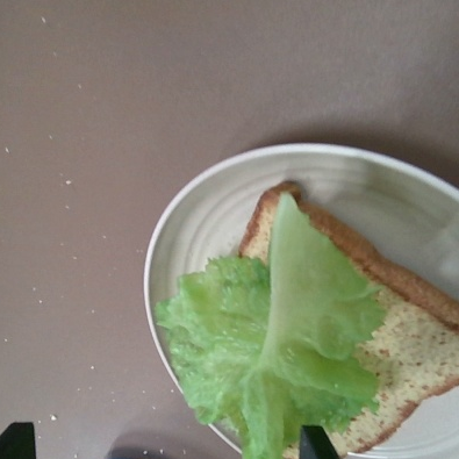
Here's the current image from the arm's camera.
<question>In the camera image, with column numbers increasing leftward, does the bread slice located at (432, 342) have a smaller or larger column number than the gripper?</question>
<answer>Smaller.</answer>
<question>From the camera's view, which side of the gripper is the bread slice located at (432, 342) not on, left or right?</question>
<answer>Left.</answer>
